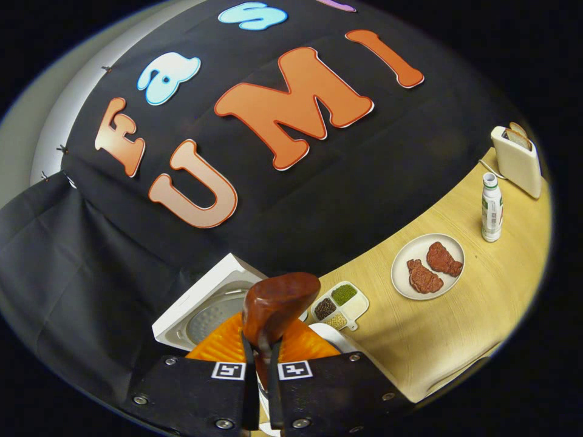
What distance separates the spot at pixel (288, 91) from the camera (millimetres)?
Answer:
421 mm
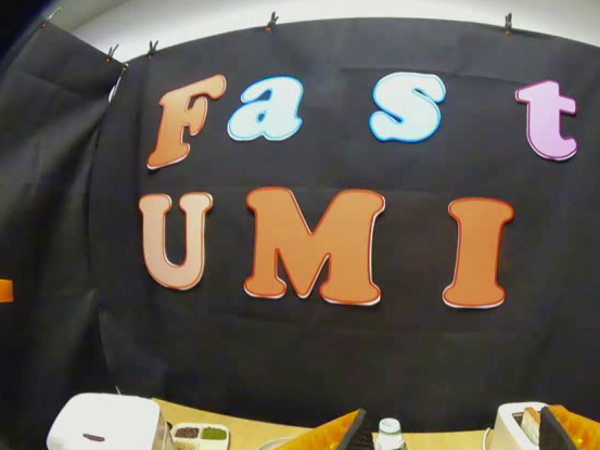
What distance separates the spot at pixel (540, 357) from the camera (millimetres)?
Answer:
672 mm
